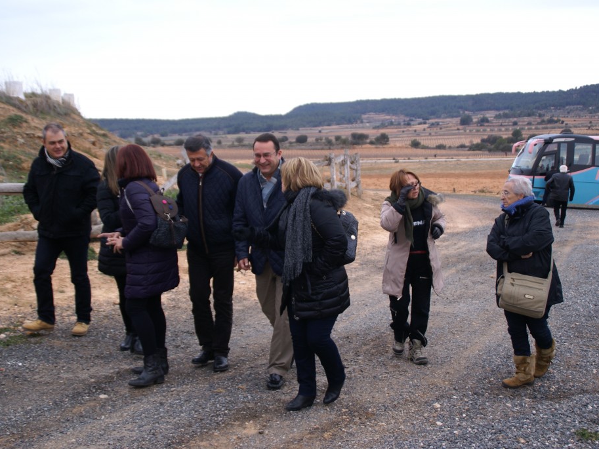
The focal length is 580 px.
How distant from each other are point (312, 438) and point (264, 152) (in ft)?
7.53

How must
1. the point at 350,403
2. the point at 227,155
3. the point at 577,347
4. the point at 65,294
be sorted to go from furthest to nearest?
the point at 227,155, the point at 65,294, the point at 577,347, the point at 350,403

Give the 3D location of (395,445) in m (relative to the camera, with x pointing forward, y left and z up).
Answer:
(3.76, -0.63, -1.45)

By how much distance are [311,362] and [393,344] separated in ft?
5.33

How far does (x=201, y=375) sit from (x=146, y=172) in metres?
1.87

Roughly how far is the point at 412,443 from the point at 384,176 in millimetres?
33691

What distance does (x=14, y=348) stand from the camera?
568 centimetres

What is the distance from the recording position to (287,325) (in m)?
4.95

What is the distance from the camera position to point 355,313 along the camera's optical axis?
7.35 m

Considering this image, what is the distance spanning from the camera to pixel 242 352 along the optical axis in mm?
5896

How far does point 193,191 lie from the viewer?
511cm

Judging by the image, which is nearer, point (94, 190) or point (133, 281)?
point (133, 281)

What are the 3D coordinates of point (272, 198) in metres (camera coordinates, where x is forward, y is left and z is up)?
(4.95, 0.23, 0.23)

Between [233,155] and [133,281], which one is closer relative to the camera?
[133,281]

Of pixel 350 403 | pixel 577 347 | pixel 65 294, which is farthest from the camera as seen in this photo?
pixel 65 294

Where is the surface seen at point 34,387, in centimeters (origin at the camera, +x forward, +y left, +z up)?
(487, 222, -137)

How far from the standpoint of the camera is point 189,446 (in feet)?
12.5

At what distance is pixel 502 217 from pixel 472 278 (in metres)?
4.92

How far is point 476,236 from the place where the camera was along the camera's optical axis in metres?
14.5

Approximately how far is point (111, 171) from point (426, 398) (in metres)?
3.37

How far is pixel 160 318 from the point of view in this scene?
16.6 ft

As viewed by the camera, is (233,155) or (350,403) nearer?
(350,403)

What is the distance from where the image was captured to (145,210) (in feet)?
15.3
